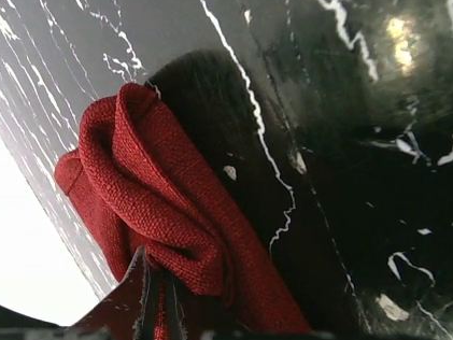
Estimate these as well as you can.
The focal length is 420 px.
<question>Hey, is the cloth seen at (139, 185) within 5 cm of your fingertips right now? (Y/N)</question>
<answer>Y</answer>
